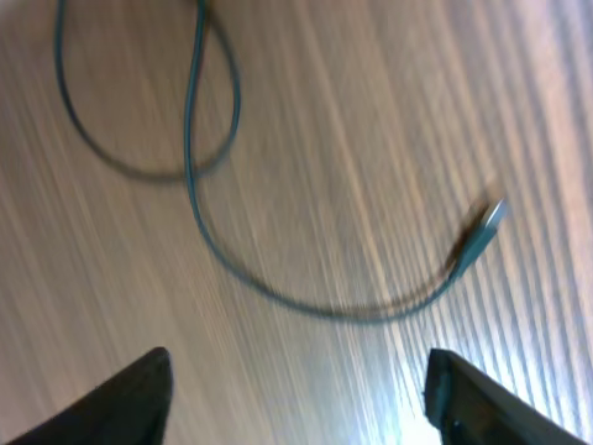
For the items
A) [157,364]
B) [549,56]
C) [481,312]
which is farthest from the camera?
[481,312]

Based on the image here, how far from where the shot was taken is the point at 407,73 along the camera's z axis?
0.732 ft

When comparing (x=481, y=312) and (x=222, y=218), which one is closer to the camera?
(x=481, y=312)

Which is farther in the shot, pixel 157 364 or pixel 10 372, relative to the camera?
pixel 10 372

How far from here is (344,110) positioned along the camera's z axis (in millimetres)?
241

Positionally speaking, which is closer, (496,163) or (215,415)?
(496,163)

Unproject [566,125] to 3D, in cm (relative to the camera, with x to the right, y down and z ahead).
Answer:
(13.9, -5.0, 20.1)

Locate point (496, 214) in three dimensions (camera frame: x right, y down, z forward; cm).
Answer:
(11.3, -0.5, 22.3)

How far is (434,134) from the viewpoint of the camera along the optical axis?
225 mm

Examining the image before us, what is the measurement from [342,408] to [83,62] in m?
0.323

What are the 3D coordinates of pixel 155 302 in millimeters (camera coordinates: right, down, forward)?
(-117, 66, 336)

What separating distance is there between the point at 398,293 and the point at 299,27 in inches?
6.88

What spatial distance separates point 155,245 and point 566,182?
28.2cm

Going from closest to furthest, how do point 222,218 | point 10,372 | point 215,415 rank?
point 222,218, point 215,415, point 10,372

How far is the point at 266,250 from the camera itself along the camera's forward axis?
284 millimetres

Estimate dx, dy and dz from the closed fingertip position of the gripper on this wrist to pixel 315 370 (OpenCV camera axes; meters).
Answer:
(0.012, 0.073, 0.198)

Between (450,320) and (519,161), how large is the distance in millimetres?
103

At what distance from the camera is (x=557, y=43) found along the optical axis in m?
0.194

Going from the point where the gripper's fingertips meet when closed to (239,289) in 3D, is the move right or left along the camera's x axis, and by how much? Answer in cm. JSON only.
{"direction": "left", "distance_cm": 4.4}

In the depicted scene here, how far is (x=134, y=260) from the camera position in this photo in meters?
0.333

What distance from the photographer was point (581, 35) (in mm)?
190

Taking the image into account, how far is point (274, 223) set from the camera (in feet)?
0.907

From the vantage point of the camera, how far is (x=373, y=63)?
0.749 feet

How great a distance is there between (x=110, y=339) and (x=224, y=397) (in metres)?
0.121

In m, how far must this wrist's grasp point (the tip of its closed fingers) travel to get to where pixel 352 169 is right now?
0.170

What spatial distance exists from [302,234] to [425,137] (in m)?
0.100

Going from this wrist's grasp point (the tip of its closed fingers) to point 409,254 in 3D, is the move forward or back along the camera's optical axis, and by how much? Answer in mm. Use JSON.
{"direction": "forward", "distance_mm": 152}
